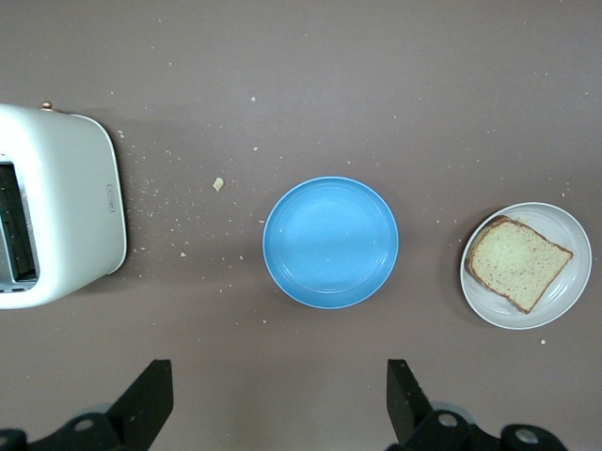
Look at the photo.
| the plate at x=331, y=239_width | 19.8cm |
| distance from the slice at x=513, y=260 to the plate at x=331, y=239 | 27.4cm |
